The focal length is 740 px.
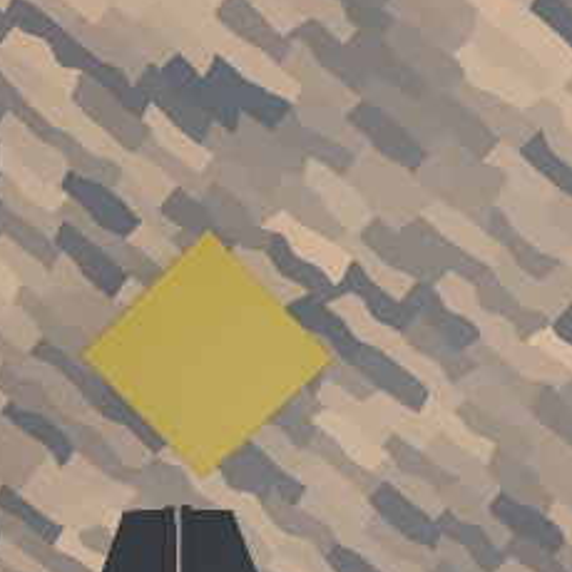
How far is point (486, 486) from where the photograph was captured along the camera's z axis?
0.309 metres

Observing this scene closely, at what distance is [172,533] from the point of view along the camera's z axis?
0.351 ft

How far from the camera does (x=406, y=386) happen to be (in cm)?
30.6

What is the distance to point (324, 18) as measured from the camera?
0.303m

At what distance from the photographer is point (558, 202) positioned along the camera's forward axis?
0.311 metres
